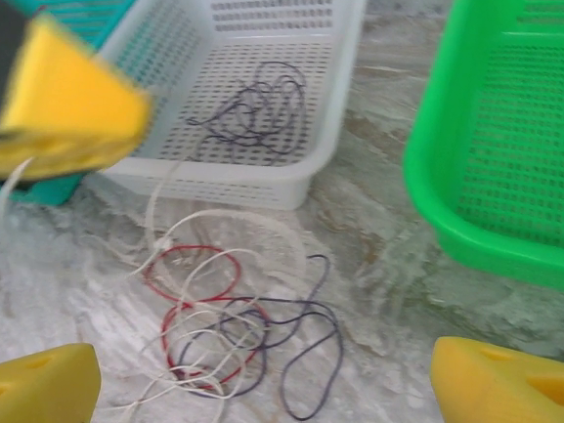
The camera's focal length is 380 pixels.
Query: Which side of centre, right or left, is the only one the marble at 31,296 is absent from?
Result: right
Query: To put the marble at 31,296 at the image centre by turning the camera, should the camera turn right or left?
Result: left
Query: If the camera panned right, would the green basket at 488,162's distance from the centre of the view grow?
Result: no
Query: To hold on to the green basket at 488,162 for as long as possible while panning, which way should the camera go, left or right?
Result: right
